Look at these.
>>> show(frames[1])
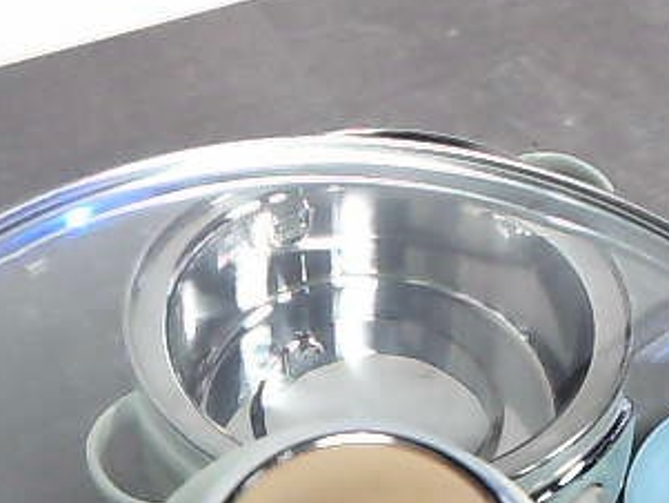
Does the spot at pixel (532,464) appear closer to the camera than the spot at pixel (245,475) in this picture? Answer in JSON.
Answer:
{"value": false}
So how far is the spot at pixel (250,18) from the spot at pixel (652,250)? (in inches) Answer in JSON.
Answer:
{"value_in": 28.8}
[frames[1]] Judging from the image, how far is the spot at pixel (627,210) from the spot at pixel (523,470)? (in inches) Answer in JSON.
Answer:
{"value_in": 8.8}
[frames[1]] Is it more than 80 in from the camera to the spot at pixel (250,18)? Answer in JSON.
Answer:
{"value": false}
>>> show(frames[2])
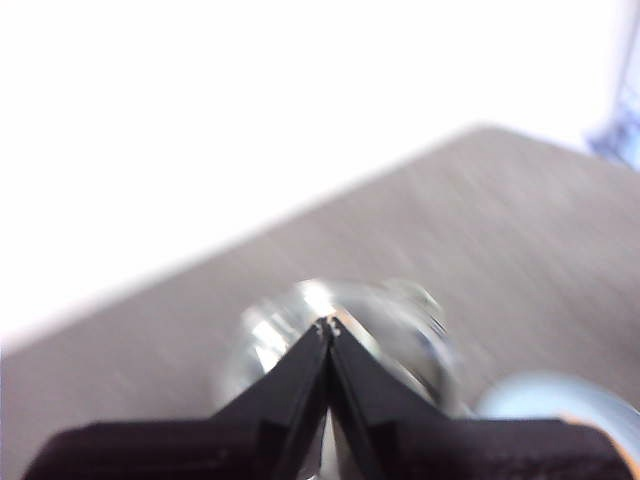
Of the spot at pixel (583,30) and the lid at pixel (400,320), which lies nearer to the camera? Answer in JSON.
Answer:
{"value": "lid at pixel (400,320)"}
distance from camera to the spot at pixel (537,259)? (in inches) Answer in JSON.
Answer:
{"value_in": 29.5}
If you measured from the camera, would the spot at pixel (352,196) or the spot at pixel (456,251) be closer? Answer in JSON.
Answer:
{"value": "spot at pixel (456,251)"}
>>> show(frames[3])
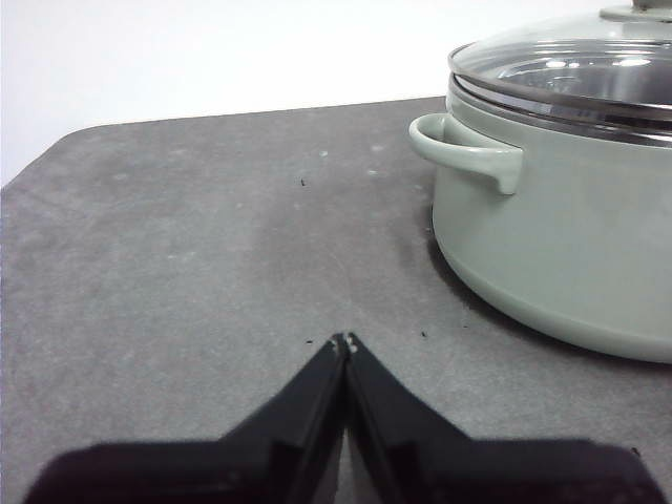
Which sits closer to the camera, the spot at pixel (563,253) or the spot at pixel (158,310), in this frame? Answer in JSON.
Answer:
{"value": "spot at pixel (563,253)"}
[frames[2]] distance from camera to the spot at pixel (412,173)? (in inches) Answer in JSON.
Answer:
{"value_in": 40.2}
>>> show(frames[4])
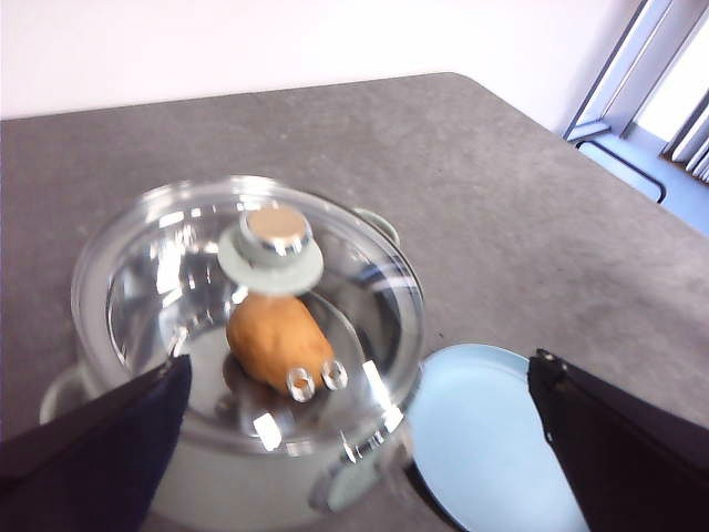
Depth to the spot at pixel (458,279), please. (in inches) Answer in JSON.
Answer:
{"value_in": 24.7}
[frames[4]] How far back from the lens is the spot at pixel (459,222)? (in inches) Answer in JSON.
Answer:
{"value_in": 28.2}
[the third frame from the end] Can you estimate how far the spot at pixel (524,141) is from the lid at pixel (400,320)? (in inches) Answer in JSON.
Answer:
{"value_in": 29.8}
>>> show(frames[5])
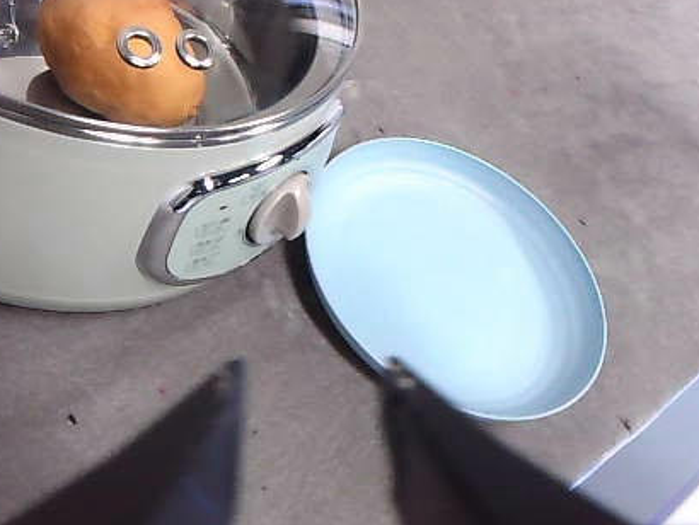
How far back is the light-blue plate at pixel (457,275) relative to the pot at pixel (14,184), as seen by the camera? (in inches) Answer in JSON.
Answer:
{"value_in": 8.1}
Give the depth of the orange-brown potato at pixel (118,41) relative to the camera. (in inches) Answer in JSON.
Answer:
{"value_in": 13.6}
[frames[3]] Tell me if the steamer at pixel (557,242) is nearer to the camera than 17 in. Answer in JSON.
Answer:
{"value": true}
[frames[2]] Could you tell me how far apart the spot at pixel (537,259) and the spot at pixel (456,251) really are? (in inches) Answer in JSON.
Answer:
{"value_in": 5.0}
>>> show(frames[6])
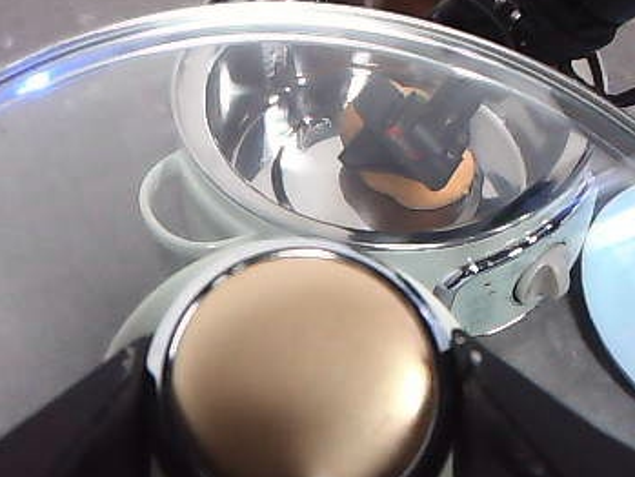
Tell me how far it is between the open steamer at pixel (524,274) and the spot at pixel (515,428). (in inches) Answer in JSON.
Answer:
{"value_in": 13.3}
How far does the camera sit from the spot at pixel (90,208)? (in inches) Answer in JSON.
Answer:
{"value_in": 22.4}
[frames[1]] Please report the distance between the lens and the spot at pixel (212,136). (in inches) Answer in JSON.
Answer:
{"value_in": 30.3}
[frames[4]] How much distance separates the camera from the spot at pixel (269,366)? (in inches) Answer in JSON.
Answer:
{"value_in": 14.8}
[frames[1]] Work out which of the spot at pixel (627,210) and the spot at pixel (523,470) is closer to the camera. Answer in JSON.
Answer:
{"value": "spot at pixel (627,210)"}
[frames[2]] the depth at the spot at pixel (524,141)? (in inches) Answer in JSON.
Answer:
{"value_in": 42.5}
